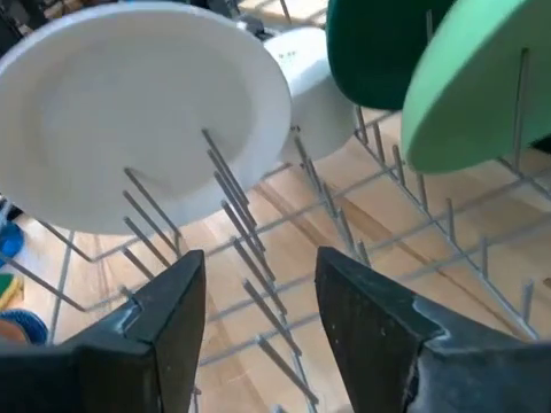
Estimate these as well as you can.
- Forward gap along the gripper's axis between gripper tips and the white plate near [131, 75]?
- about 16.6 cm
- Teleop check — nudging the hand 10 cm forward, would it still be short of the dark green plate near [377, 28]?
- yep
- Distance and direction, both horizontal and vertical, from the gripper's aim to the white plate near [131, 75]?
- left 7.2 cm, then up 5.0 cm
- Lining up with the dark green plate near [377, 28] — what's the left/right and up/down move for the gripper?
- right 9.3 cm, then up 8.0 cm
